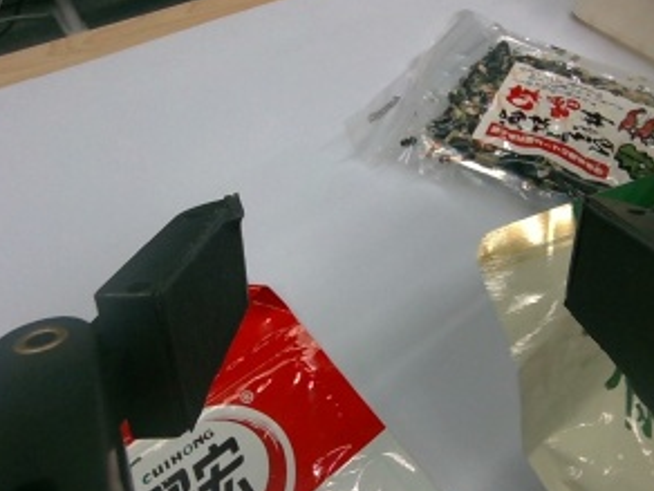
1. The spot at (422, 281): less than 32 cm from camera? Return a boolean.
True
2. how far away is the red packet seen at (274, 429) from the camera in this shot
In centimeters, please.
20.6 cm.
